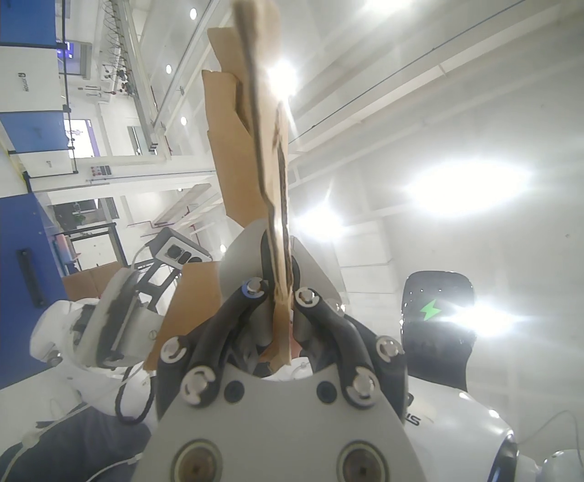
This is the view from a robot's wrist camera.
So how far away from us is point (81,296) in this picture, in cm? Number only. -> 62.1
Am I right that point (356,346) is closer to the camera than point (105,127), or not? Return a boolean. -> true
Please tell me the depth of point (331,105) as seen from the camera. In cm, please. Number only. -> 457.3
